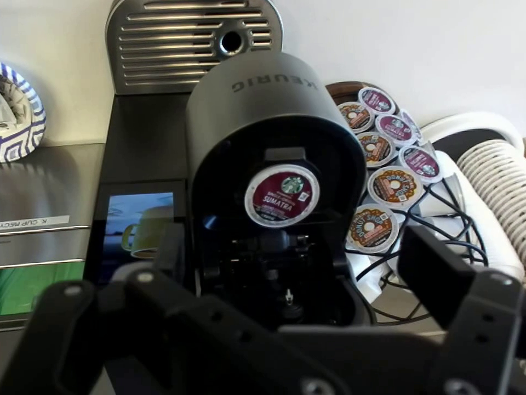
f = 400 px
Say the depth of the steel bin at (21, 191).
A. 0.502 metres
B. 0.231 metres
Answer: A
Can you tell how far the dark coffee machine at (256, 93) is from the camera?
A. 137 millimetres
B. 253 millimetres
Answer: B
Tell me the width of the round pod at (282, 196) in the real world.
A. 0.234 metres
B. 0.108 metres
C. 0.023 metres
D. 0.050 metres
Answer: D
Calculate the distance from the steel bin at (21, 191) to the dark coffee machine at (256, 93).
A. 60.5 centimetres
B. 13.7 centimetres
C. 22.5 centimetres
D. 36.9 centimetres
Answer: D
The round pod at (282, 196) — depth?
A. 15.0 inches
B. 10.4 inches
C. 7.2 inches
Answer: B
